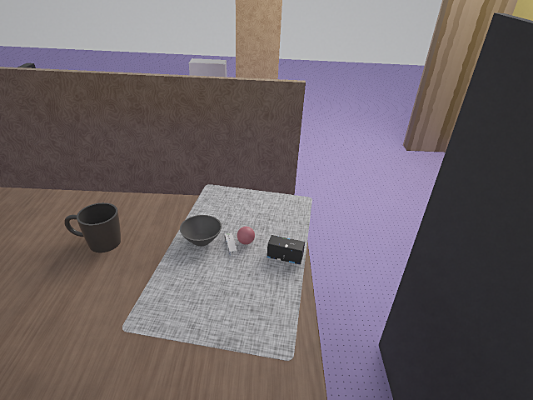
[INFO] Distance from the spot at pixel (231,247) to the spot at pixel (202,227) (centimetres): 9.4 centimetres
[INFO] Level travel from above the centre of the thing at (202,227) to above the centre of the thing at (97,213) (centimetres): 20.8 centimetres
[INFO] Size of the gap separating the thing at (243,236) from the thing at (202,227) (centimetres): 3.6 centimetres
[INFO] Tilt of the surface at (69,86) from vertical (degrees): 0°
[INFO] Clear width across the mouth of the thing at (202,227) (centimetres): 8.5 centimetres
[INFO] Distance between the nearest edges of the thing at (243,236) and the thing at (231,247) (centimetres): 0.8 centimetres
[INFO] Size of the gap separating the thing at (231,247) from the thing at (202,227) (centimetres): 1.8 centimetres
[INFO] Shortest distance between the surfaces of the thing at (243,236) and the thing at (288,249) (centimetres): 3.8 centimetres
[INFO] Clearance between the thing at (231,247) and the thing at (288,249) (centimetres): 6.3 centimetres
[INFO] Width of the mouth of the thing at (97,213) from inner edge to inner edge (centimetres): 7.1 centimetres
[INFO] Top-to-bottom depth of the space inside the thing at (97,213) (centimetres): 7.2 centimetres
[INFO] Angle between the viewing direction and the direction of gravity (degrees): 56°
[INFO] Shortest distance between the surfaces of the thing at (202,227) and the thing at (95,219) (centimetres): 12.6 centimetres
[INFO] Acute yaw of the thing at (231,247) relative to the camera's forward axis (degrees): 17°
